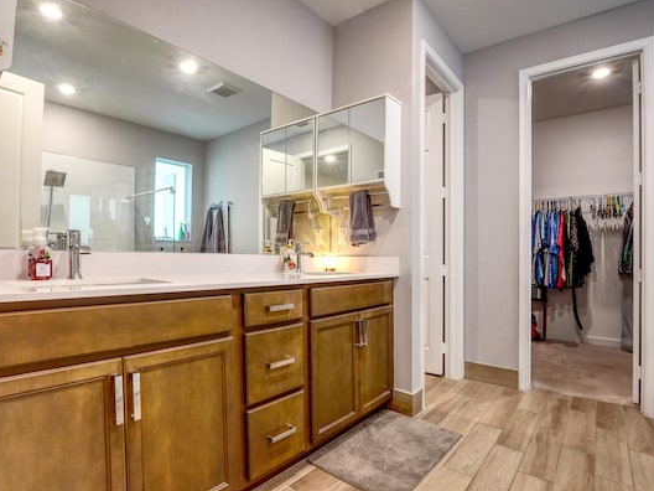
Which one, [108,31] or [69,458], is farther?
[108,31]

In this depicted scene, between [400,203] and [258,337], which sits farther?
[400,203]

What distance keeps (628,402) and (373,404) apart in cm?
183

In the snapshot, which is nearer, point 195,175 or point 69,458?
point 69,458

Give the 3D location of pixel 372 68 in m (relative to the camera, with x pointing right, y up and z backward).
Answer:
(0.31, 1.22, -2.50)

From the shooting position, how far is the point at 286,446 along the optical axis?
151 centimetres

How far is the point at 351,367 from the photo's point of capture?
1890 millimetres

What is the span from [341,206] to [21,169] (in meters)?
1.74

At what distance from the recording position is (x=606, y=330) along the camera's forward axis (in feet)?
13.4

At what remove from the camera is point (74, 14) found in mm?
1458

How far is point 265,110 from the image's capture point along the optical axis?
7.25 feet

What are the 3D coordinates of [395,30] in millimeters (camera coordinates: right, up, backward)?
(453, 1408, -2373)

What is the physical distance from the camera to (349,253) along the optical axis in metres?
2.52

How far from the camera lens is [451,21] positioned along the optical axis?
8.58 ft

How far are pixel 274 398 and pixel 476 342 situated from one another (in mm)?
2007

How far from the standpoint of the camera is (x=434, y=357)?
117 inches

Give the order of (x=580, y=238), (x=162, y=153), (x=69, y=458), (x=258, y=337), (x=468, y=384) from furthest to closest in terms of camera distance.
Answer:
1. (x=580, y=238)
2. (x=468, y=384)
3. (x=162, y=153)
4. (x=258, y=337)
5. (x=69, y=458)

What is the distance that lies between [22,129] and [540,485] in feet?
8.32

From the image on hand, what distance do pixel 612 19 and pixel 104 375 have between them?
11.4 feet

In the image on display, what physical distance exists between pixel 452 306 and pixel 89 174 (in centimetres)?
255

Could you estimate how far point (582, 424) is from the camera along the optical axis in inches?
82.8

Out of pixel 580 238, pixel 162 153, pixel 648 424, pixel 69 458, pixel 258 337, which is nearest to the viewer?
pixel 69 458

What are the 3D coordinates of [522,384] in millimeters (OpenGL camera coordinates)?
(1454, -1039, -2646)
